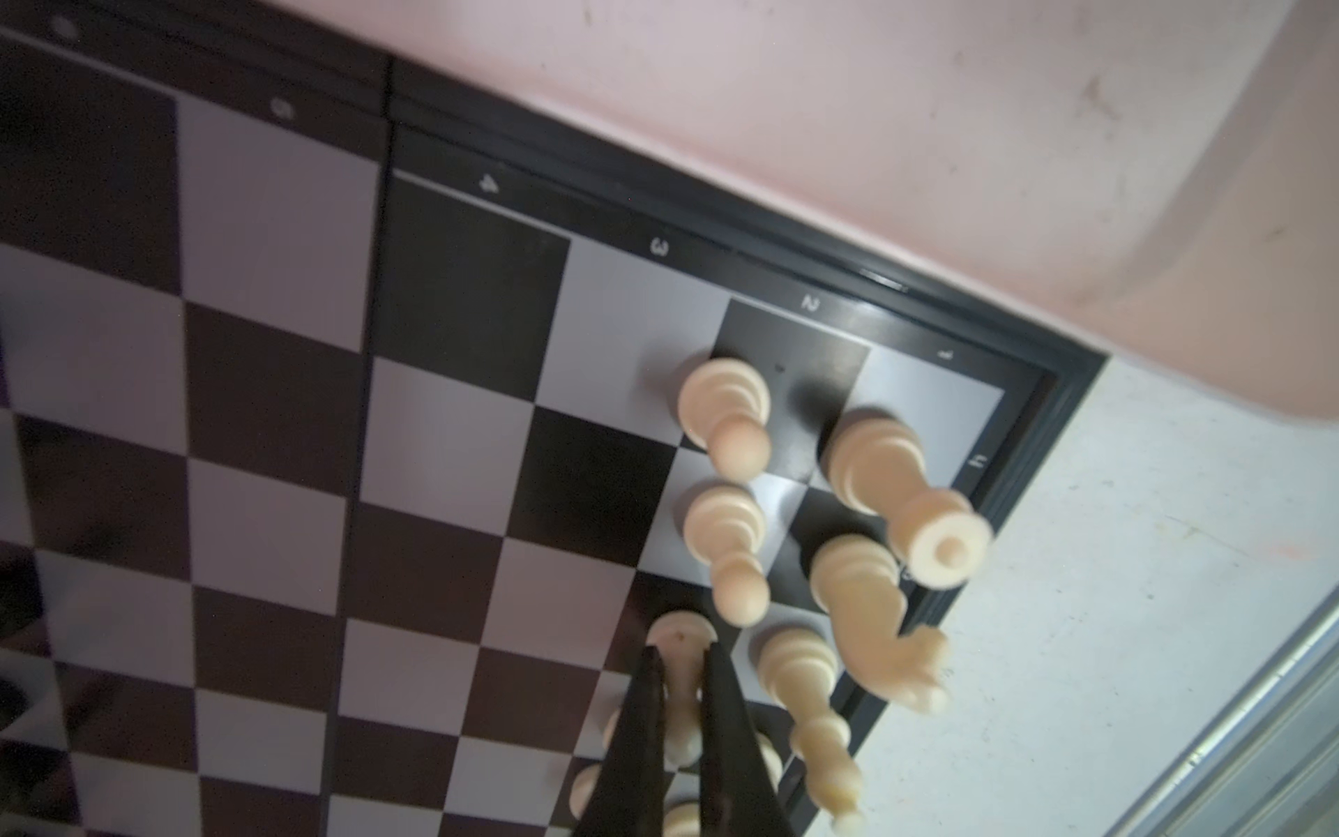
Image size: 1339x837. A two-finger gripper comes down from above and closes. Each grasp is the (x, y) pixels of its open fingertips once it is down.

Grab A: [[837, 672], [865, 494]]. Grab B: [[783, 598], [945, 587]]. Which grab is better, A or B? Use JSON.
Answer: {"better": "B", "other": "blocked"}

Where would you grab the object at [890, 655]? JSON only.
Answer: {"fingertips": [[782, 586], [948, 584]]}

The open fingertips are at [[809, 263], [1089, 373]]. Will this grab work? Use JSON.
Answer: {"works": false, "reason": "misses"}

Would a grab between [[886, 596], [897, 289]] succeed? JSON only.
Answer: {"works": false, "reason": "blocked"}

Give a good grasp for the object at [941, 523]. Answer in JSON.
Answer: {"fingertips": [[799, 469], [967, 472]]}

